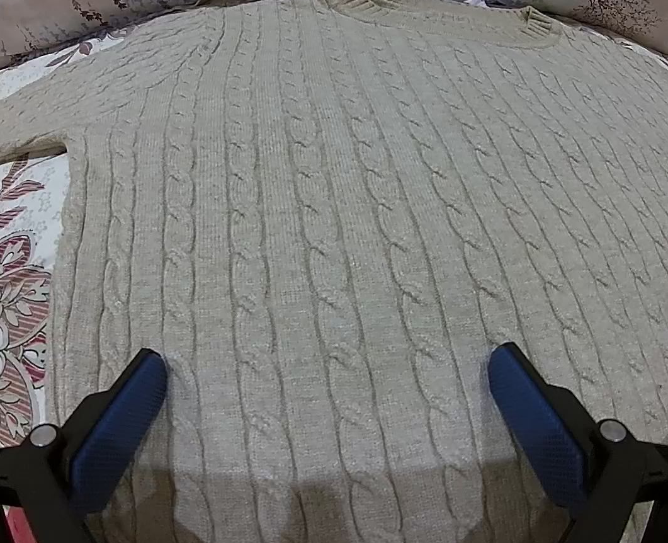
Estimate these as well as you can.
What's the depth to the spot at (617, 305)? In m, please. Answer: 0.123 m
Between the spot at (183, 423) and the spot at (617, 305), how far is it? In m, please. Answer: 0.140 m
Is the spot at (447, 225) set back farther from the camera than the spot at (466, 117)? Answer: no
How far does the spot at (651, 377) sit from the spot at (63, 325)? In m, please. Answer: 0.189 m
